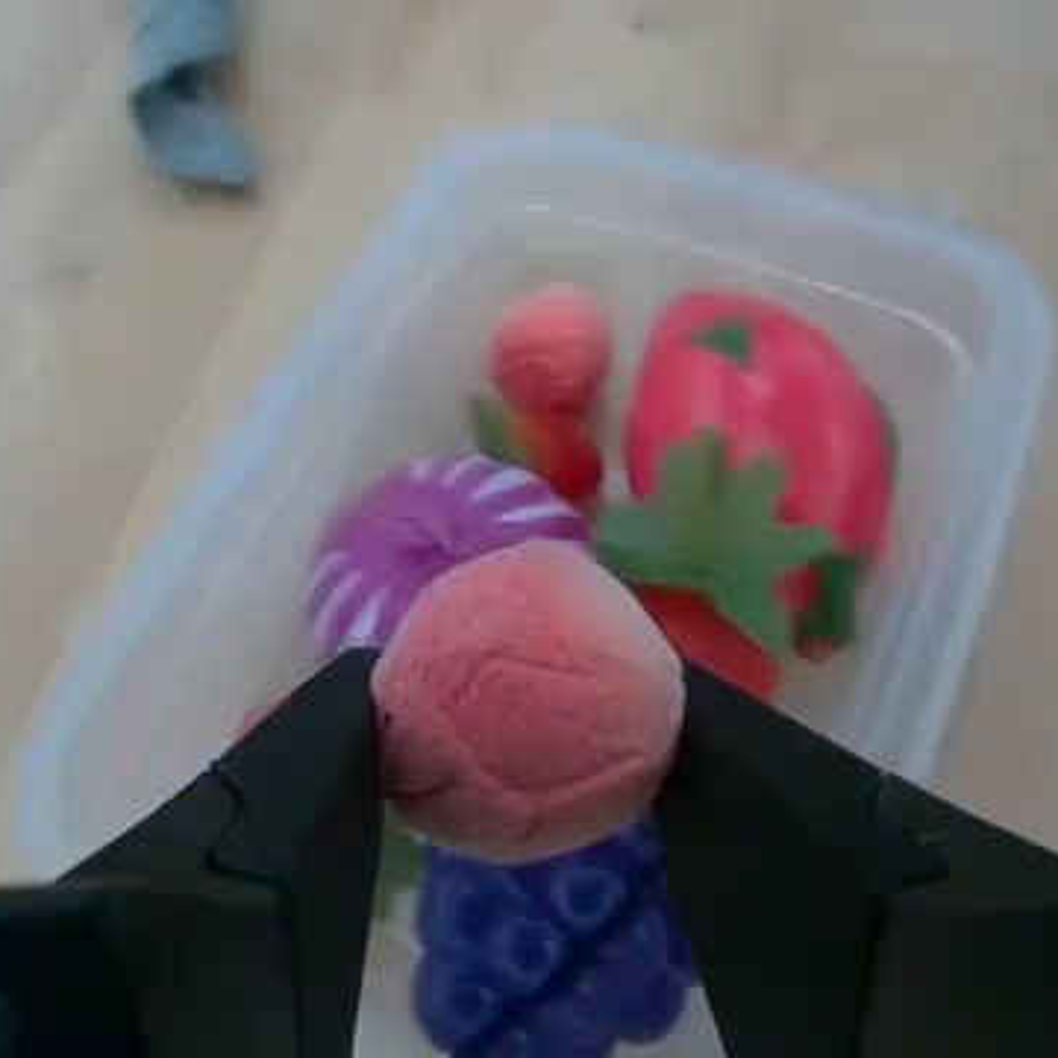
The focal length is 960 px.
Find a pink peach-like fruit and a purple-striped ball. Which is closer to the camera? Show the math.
Pink peach-like fruit: pixel (527, 700), depth ≈ 8.8 cm
Purple-striped ball: pixel (418, 542), depth ≈ 16.4 cm
Compare the depths: 8.8 < 16.4
Closer to the camera: pink peach-like fruit
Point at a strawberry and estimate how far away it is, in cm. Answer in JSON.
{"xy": [756, 468], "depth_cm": 15.5}
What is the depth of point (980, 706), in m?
0.18
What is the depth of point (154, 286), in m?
0.26
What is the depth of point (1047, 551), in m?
0.19
